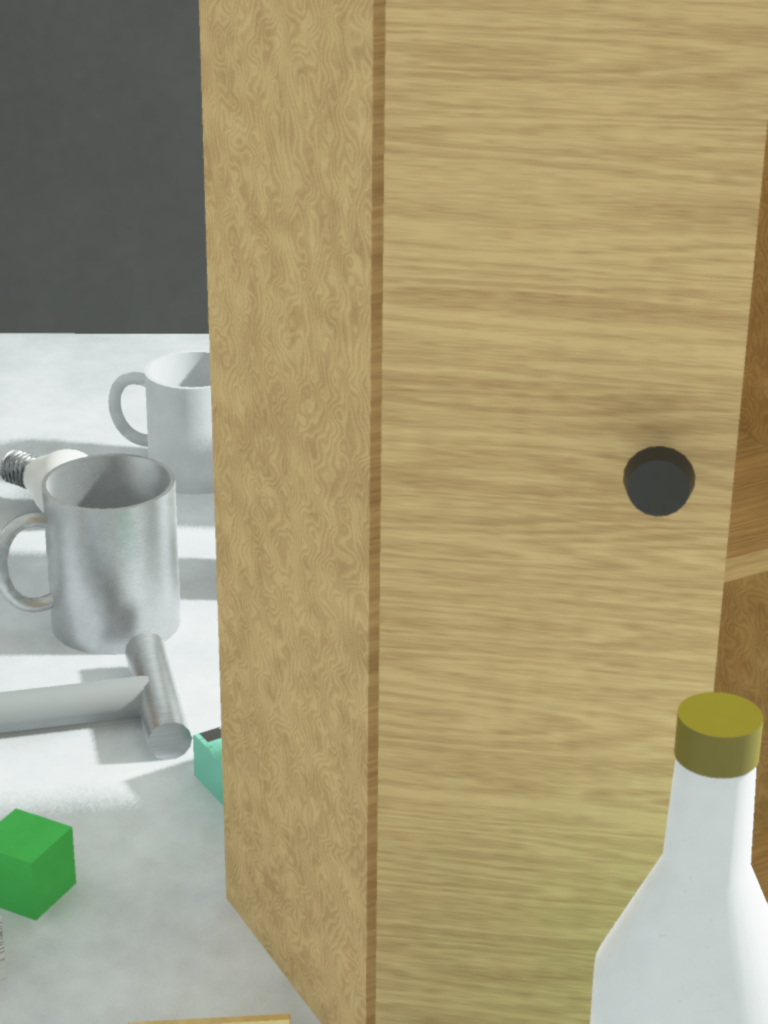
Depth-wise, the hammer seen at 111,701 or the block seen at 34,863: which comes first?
The block.
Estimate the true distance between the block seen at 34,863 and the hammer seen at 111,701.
19.1 cm.
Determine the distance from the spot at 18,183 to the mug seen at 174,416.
37.2 cm.
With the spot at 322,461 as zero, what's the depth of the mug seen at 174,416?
65.3 cm.
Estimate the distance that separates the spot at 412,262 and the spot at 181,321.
108.3 cm.
